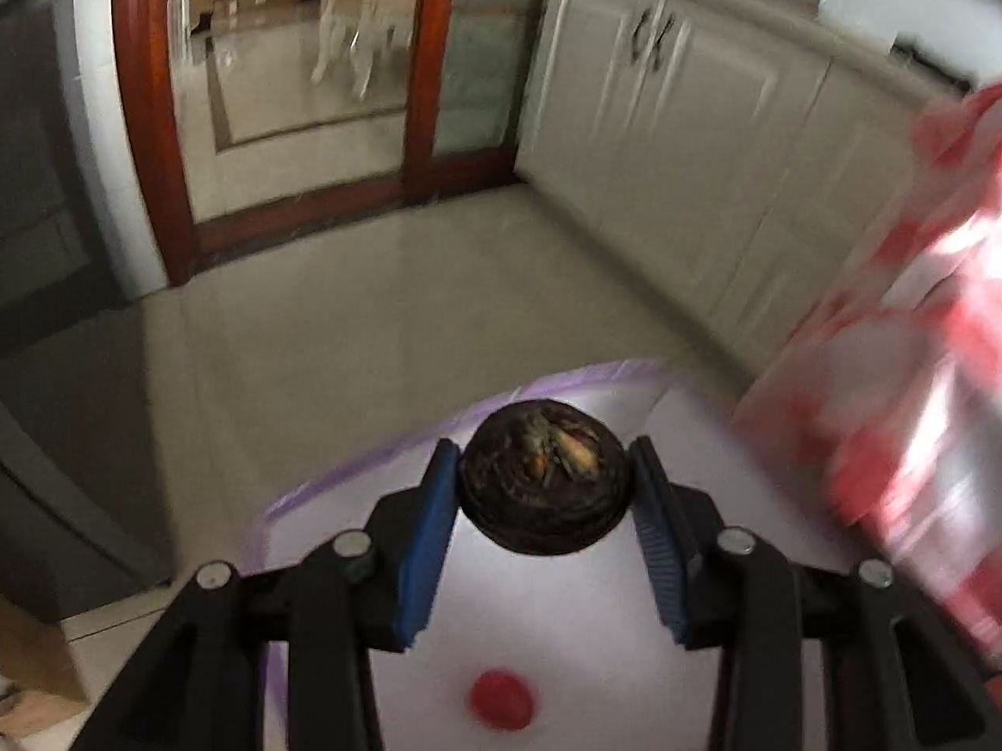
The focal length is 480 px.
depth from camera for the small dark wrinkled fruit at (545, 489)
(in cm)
9.9cm
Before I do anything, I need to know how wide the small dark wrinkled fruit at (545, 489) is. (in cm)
4.0cm
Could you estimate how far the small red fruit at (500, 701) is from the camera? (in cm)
19.5cm
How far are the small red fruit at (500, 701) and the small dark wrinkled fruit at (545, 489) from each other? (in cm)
18.5cm
